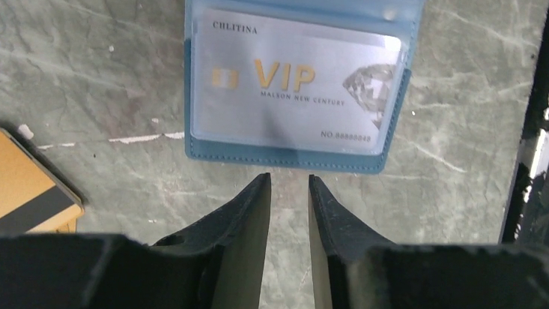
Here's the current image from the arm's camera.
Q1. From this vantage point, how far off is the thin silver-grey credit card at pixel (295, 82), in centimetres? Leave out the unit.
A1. 14.4

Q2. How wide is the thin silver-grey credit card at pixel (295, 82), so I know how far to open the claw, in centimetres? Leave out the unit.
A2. 5.7

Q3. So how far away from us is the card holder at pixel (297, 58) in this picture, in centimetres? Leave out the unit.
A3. 14.0

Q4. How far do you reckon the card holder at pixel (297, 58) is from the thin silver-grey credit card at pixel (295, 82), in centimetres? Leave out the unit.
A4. 1.0

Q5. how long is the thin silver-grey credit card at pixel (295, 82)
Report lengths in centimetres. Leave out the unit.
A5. 9.2

